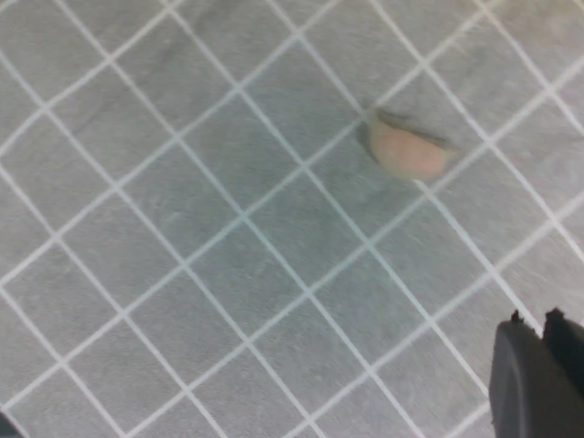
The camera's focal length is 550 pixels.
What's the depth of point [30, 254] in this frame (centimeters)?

approximately 28.6 centimeters

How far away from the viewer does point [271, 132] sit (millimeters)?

approximately 279 millimeters

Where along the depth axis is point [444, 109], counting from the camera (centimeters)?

approximately 27.3 centimeters

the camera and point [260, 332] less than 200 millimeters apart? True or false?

false

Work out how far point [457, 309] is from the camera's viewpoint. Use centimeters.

approximately 27.1 centimeters

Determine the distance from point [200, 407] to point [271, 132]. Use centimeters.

approximately 14.4 centimeters

